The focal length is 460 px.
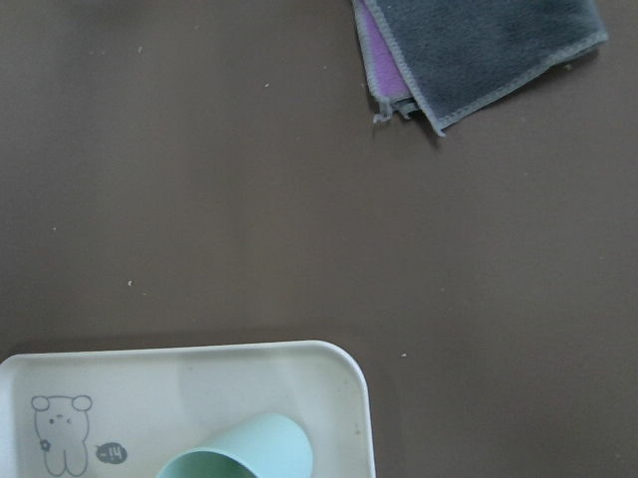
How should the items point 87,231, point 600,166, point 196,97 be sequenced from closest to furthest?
point 600,166 → point 196,97 → point 87,231

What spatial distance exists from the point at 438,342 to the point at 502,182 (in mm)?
105

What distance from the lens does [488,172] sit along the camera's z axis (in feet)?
0.91

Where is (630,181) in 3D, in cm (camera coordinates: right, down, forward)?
(17.5, -3.1, 25.8)

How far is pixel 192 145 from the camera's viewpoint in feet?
1.10

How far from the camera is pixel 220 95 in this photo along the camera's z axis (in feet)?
1.08

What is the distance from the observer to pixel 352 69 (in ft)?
0.99

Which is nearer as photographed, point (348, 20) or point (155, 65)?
point (348, 20)

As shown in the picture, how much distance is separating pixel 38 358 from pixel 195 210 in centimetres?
18.3

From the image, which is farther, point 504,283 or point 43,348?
point 43,348

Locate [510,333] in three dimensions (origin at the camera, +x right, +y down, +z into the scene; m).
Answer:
(0.114, 0.057, 0.274)

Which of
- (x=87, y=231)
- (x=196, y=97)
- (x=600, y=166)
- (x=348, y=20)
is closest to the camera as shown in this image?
(x=600, y=166)

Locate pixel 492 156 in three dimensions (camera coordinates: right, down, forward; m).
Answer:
(0.105, -0.049, 0.278)

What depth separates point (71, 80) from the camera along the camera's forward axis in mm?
364

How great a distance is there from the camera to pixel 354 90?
0.991 feet

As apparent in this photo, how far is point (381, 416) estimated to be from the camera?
11.61 inches

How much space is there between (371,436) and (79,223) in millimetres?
270

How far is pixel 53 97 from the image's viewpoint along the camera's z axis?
369 mm

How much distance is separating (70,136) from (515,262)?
0.34 metres

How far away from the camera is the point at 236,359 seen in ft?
1.06

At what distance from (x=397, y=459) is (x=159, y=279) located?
8.15 inches

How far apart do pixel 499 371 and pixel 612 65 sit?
189 millimetres

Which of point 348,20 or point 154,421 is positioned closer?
point 348,20
